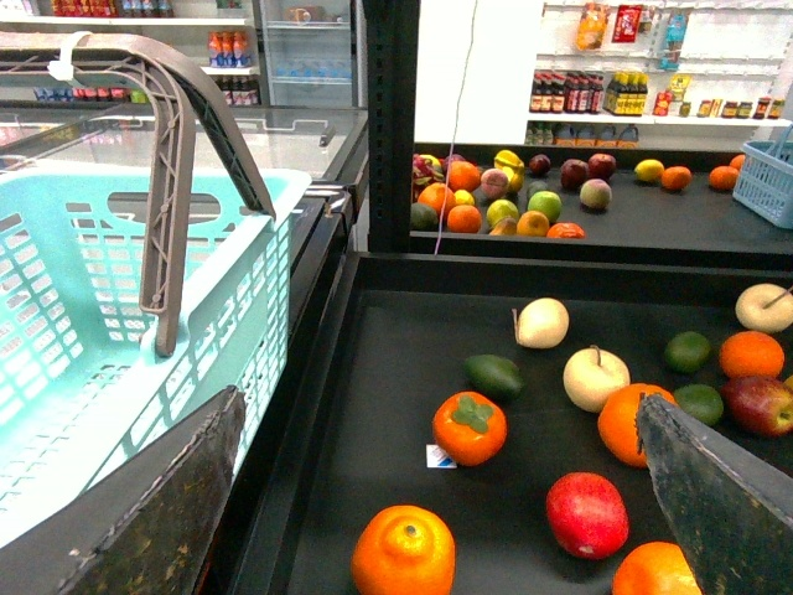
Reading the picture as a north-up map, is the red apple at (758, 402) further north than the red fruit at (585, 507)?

Yes

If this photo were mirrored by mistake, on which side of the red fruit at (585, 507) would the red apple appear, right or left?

Left

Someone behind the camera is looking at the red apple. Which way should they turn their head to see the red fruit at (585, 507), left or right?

Left

